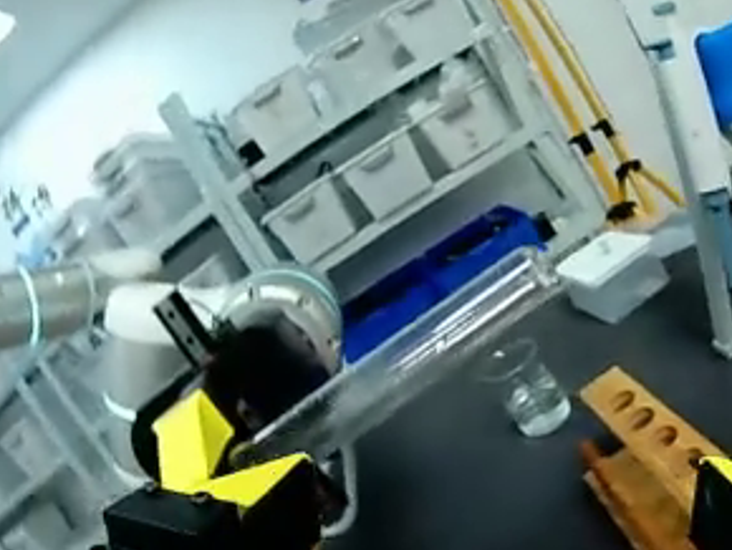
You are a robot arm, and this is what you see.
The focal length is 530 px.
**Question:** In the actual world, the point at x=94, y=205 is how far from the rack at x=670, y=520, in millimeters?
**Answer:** around 2250 mm

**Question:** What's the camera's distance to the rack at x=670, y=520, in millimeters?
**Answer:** around 239 mm

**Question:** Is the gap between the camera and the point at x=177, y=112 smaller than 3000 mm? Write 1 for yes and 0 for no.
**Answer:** 1

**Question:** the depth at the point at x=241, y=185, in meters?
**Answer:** around 1.910 m

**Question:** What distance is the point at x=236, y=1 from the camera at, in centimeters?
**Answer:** around 232.4 cm

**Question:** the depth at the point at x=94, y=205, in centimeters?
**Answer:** around 201.3 cm

